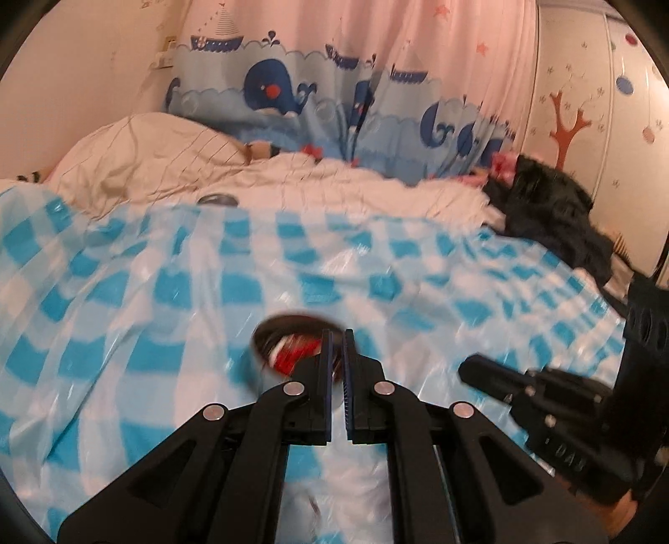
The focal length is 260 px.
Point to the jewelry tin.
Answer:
(293, 356)

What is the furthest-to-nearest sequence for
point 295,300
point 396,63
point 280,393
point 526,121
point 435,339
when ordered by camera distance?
point 526,121 > point 396,63 > point 295,300 > point 435,339 > point 280,393

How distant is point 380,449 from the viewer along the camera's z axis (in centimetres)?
18.2

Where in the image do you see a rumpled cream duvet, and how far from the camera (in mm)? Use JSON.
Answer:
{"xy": [335, 184], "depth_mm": 737}

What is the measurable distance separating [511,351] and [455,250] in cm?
29.1

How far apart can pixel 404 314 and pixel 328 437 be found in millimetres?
276

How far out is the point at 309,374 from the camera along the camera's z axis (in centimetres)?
9.0

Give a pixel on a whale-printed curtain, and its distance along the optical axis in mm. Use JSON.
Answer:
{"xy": [293, 92], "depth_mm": 785}

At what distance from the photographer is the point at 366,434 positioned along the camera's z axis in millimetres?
66

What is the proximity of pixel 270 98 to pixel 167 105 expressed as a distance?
0.41 m

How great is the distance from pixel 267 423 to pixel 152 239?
0.39 meters

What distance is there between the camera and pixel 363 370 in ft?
0.29

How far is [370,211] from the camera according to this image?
2.244ft

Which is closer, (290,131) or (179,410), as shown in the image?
(179,410)

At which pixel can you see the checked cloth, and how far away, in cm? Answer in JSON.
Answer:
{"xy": [167, 293], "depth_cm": 26.7}

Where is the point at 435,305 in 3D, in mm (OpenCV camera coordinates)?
(143, 45, 338)

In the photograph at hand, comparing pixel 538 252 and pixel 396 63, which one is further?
pixel 396 63

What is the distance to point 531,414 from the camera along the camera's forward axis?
86mm

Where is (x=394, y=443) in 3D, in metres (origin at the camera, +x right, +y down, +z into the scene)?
(0.017, 0.046, 0.057)

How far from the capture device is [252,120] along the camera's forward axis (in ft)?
2.69

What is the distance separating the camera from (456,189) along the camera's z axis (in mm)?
932
